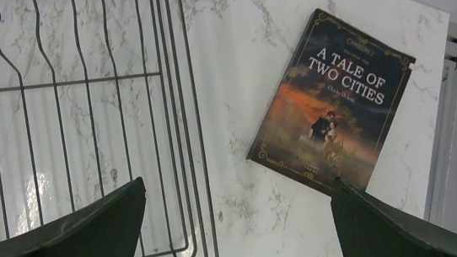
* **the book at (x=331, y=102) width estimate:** 15 cm
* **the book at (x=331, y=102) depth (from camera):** 40 cm
